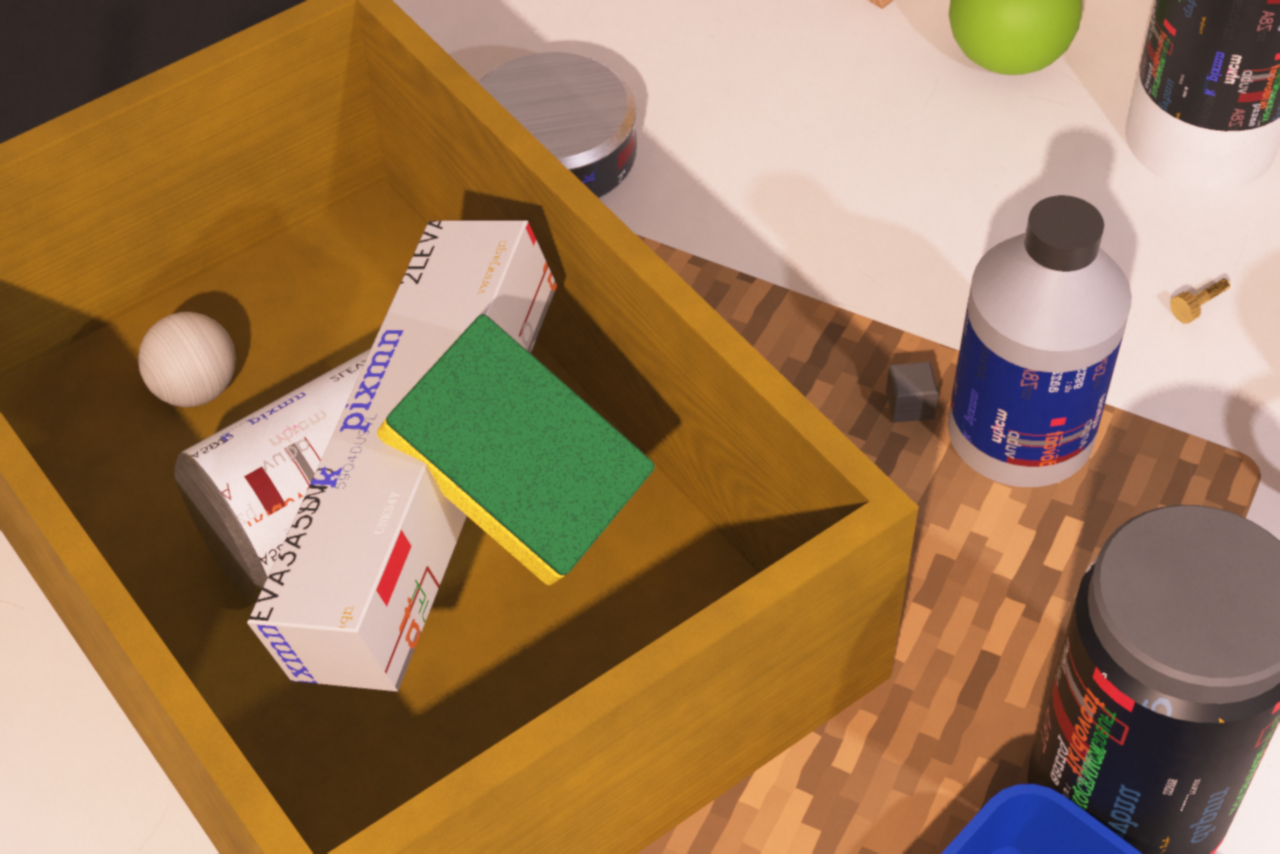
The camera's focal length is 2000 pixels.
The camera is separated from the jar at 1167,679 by 65.7cm.
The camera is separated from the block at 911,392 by 89.0cm.
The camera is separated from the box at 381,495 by 73.4cm.
